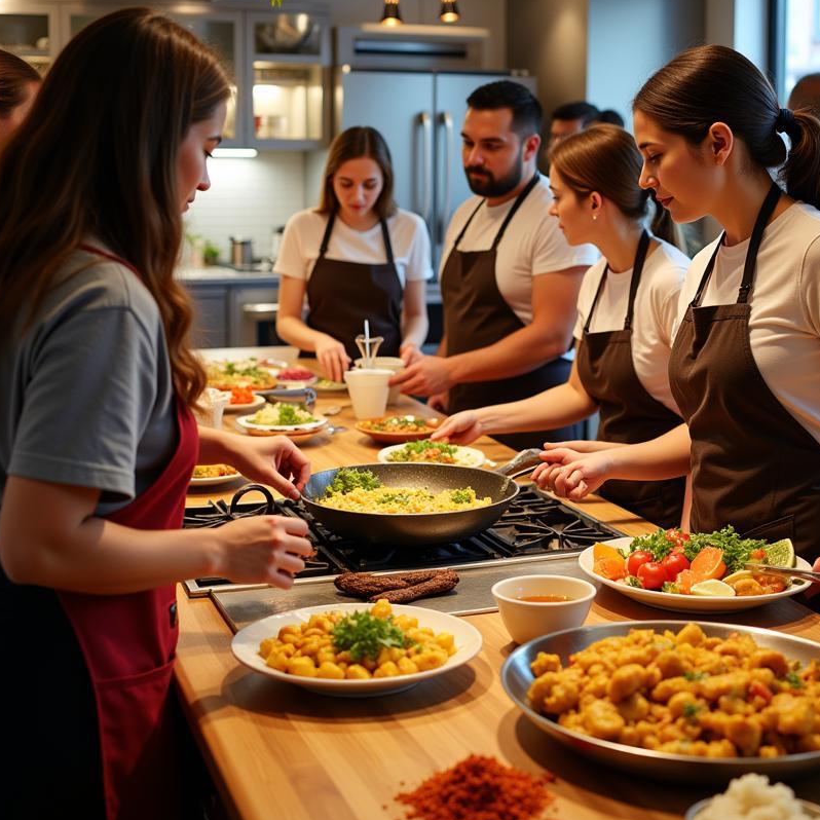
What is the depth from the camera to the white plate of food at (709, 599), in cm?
188.2
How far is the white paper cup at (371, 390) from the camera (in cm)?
344.5
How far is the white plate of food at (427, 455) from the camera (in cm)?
277.5
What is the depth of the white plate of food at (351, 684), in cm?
164.1
